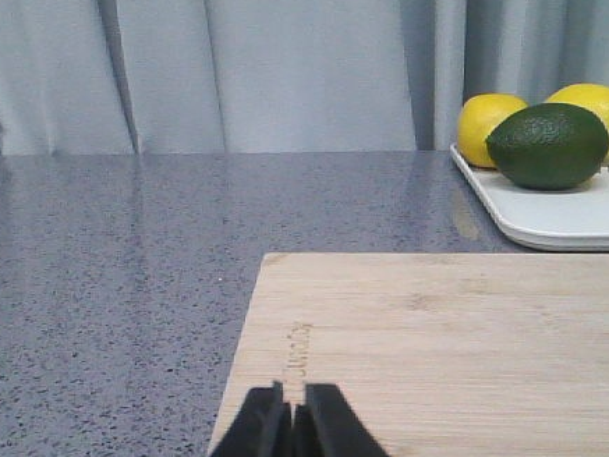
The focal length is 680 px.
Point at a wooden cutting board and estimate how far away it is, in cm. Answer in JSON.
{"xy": [552, 392], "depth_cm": 24.8}
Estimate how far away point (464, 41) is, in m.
0.659
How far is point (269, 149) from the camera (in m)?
0.675
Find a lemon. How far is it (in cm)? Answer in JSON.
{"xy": [484, 110], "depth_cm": 56.4}
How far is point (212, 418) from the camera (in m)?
0.265
